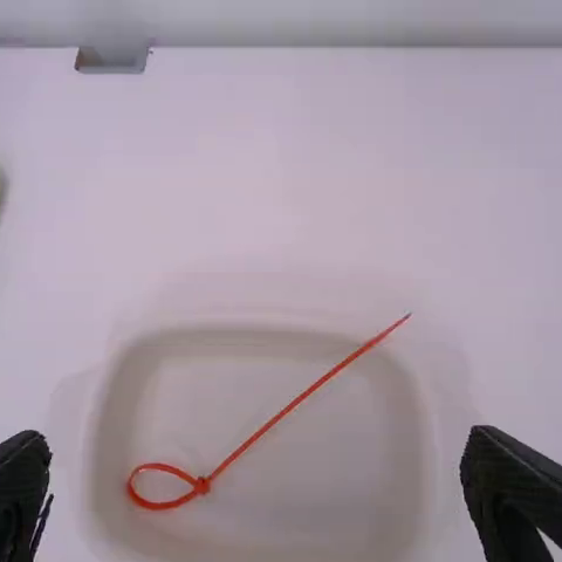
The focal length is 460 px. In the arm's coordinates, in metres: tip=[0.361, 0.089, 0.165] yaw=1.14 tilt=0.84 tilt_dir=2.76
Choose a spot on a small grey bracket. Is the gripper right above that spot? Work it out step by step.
Small grey bracket: at (114, 59)
Going straight down, the gripper lands at: (278, 467)
Offset right in the image ≈ -0.142 m
Offset up in the image ≈ 0.347 m
Image right, in the arm's axes = (cos(yaw), sin(yaw)) = (cos(1.14), sin(1.14)) = (0.418, 0.909)
Image up, in the arm's axes = (-sin(yaw), cos(yaw)) = (-0.909, 0.418)
Move = offset right × image right + offset up × image up = -0.142 × (0.418, 0.909) + 0.347 × (-0.909, 0.418) = (-0.375, 0.016) m
New position = tip + move = (0.361, 0.089) + (-0.375, 0.016) = (-0.014, 0.105) m
Length of the move = √((-0.375)² + 0.016²) = 0.375 m
Lined up (within 0.02 m)? 0.375 ≥ 0.02, so no
